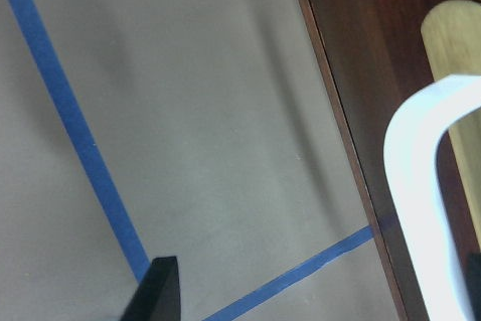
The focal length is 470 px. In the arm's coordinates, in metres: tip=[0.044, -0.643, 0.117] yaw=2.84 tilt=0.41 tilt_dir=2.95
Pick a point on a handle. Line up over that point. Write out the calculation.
Handle: pixel (420, 187)
Where the gripper would land: (223, 186)
Error right in the image: about 0.020 m
Error up in the image: about 0.031 m
Image right, in the arm's axes = (cos(yaw), sin(yaw)) = (cos(2.84), sin(2.84)) = (-0.955, 0.297)
Image up, in the arm's axes = (-sin(yaw), cos(yaw)) = (-0.297, -0.955)
Move = error right * image right + error up * image up = 0.020 * (-0.955, 0.297) + 0.031 * (-0.297, -0.955) = (-0.028, -0.024) m
New position = tip + move = (0.044, -0.643) + (-0.028, -0.024) = (0.016, -0.667) m
Length of the move = sqrt((-0.028)^2 + (-0.024)^2) = 0.037 m
Lined up before the move (within 0.02 m)? 0.037 >= 0.02, so no
